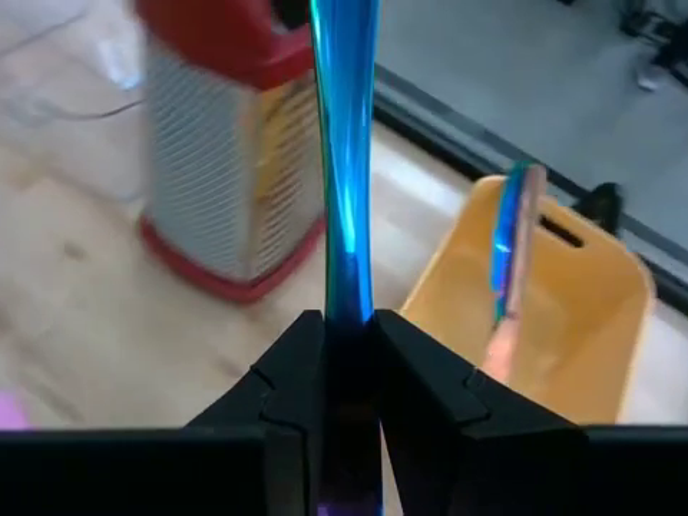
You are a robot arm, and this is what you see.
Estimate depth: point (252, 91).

approximately 0.194 metres

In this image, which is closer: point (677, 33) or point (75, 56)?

point (75, 56)

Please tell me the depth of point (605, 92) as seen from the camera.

approximately 2.153 metres

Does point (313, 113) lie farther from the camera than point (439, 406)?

yes

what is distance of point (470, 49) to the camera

approximately 2.083 metres

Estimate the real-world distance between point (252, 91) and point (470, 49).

approximately 2.155 metres

